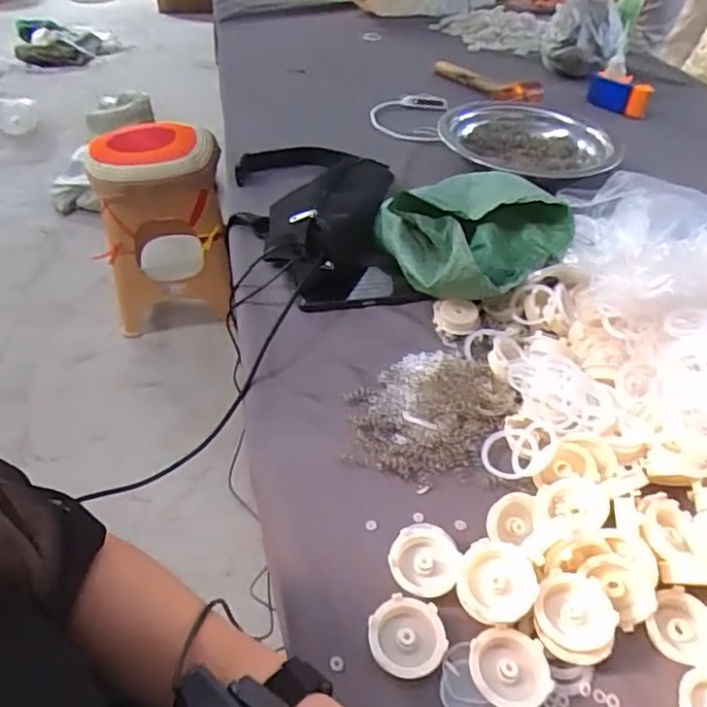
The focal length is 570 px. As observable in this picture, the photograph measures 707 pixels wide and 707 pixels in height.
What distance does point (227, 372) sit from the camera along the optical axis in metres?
1.517

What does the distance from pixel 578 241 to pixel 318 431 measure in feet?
1.362

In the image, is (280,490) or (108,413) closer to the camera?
(280,490)

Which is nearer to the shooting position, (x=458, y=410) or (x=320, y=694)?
(x=320, y=694)

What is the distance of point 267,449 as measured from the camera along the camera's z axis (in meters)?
0.560

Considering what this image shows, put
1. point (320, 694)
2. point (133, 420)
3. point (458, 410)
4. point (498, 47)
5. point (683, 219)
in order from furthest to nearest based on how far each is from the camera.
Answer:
point (498, 47) > point (133, 420) > point (683, 219) > point (458, 410) > point (320, 694)

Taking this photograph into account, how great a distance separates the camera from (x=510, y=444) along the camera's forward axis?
55.1cm

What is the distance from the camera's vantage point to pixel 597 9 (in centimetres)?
134.4

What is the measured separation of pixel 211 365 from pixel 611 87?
1200mm

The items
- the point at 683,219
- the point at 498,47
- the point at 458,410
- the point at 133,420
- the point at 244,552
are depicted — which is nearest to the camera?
the point at 458,410

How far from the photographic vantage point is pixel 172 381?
5.103 feet

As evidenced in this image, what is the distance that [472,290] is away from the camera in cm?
66.3

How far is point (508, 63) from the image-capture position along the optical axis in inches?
65.11

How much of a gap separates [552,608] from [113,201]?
147.2cm

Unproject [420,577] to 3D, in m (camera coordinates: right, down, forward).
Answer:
(0.054, 0.178, 0.455)

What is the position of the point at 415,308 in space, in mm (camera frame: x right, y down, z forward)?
(78, -57, 723)

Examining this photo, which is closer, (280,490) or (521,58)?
(280,490)

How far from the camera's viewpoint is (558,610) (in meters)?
0.420

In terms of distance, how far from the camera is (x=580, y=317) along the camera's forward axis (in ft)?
2.068

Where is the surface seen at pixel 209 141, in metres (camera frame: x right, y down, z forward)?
(-0.377, -0.555, 1.500)

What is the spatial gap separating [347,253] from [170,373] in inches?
37.28

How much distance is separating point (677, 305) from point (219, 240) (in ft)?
4.110

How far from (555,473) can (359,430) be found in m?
0.187
